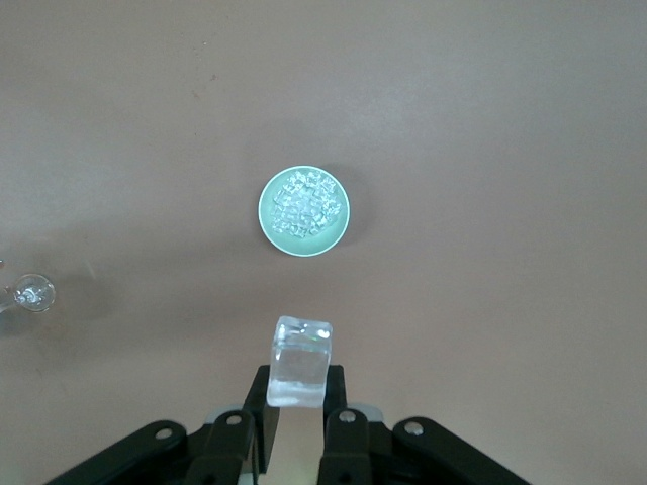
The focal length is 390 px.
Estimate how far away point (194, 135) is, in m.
0.606
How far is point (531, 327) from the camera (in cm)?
66.4
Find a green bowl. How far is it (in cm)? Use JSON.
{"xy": [310, 245], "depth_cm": 60.1}
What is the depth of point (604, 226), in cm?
62.7
